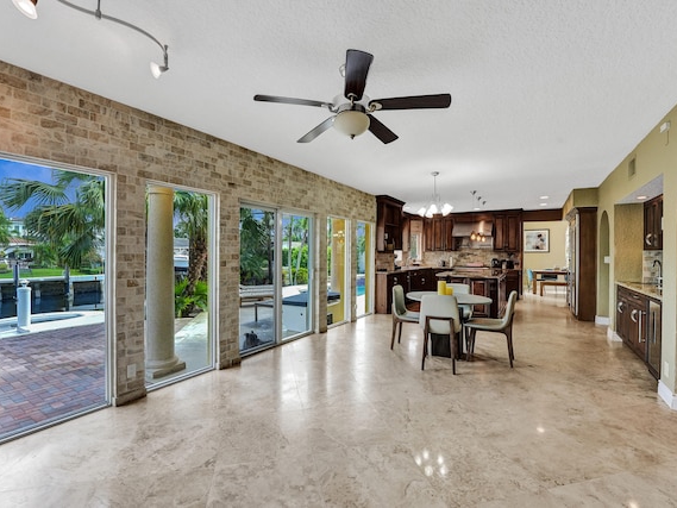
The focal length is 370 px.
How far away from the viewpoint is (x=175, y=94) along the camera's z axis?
2968mm

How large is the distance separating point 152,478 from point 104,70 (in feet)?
8.87

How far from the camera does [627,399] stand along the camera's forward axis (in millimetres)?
3391

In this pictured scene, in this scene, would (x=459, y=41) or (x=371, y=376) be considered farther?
(x=371, y=376)

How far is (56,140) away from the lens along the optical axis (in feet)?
9.12

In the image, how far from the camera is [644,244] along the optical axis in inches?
206

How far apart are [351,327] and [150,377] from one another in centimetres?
341

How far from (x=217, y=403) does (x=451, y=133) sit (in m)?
3.43

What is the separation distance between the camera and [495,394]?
3484mm

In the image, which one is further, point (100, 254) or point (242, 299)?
point (242, 299)

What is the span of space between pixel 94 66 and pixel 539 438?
13.3 feet

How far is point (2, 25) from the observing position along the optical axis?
82.2 inches

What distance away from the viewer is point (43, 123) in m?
2.71

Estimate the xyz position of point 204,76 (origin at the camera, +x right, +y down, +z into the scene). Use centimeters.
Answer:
(-96, -127, 265)

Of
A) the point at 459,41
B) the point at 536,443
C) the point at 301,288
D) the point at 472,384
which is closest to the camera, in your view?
the point at 459,41

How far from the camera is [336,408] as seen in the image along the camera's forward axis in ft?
10.4

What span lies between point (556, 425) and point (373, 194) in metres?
5.57

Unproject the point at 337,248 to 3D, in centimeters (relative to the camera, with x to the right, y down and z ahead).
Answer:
(-3, -11, 694)

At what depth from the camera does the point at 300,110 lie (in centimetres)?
322

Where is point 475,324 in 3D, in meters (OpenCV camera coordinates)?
(1.63, 0.84, 4.44)

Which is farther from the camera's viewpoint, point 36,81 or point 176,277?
point 176,277

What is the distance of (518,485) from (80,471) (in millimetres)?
2617

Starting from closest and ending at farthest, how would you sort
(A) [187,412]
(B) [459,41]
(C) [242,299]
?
(B) [459,41], (A) [187,412], (C) [242,299]
